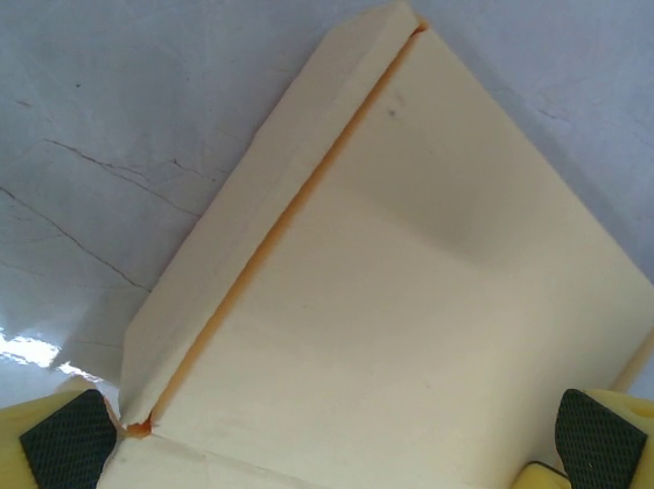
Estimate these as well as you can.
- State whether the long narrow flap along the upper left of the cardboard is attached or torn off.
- The long narrow flap is still attached along its crease.
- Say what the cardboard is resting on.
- The cardboard is resting on a grey, marble-like surface with dark veins.
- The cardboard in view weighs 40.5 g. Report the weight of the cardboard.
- The cardboard weighs 40.5 g.
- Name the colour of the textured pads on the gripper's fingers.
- The textured pads are black.
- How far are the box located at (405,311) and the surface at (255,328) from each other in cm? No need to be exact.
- A straight line from the box located at (405,311) to the surface at (255,328) would be 4 cm long.
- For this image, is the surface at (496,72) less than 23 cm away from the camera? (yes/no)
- Yes.
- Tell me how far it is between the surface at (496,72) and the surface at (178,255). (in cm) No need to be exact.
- A straight line from the surface at (496,72) to the surface at (178,255) would be 12 cm long.
